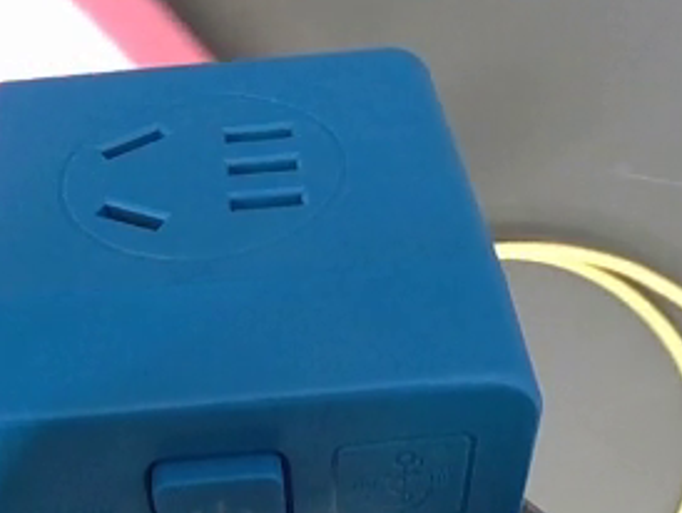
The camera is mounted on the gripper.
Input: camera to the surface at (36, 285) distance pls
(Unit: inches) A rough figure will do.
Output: Close to 4 in.
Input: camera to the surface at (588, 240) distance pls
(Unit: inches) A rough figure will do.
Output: Close to 9 in.
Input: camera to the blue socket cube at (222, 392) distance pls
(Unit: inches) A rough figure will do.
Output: Close to 3 in.
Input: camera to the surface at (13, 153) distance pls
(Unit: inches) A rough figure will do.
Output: Close to 4 in.
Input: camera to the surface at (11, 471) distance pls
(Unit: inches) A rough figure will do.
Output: Close to 3 in.
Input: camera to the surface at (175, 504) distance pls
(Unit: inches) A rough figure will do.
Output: Close to 3 in.
